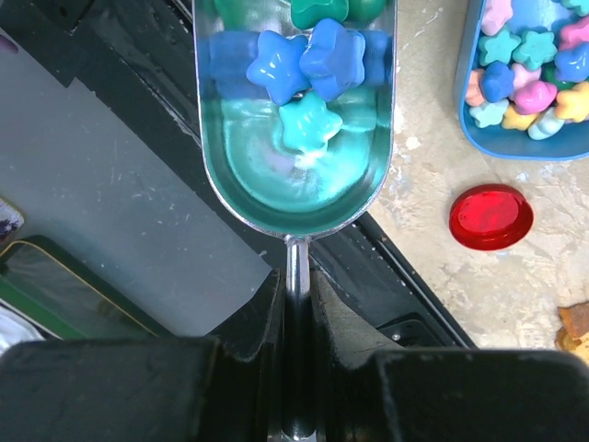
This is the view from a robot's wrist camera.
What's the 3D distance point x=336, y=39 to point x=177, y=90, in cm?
~23.1 cm
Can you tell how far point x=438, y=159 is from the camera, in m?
~0.292 m
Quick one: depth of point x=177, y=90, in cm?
~29.7 cm
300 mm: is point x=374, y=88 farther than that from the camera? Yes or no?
no
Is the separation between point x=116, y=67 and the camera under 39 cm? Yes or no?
yes
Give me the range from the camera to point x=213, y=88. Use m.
~0.112 m
